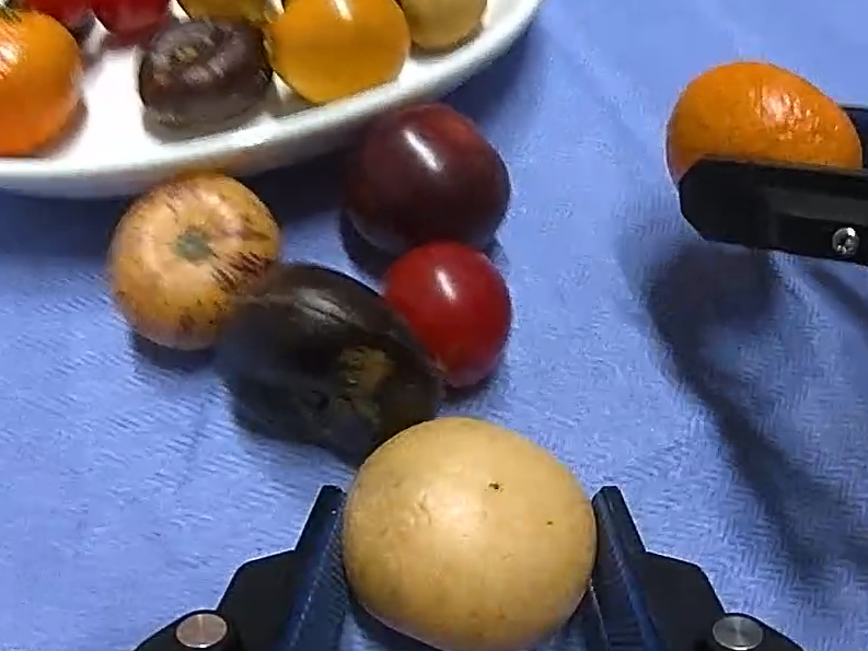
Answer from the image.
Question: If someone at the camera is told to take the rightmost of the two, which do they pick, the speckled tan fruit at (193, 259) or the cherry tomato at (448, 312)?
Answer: the cherry tomato

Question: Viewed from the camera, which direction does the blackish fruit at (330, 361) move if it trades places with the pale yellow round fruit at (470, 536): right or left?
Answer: right

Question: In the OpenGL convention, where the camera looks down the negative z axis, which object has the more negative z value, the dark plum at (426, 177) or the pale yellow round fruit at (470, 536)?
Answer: the dark plum

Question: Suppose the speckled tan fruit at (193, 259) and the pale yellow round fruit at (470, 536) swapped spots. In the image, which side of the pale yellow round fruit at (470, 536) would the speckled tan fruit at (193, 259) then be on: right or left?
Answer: right

